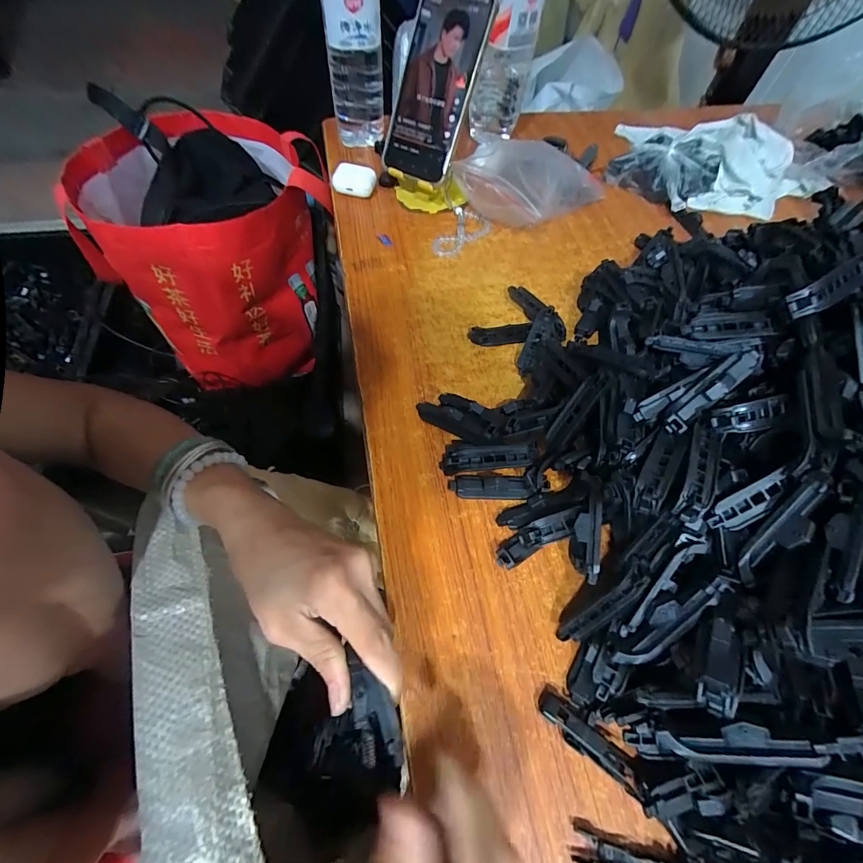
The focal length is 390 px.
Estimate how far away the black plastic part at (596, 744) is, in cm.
23.3
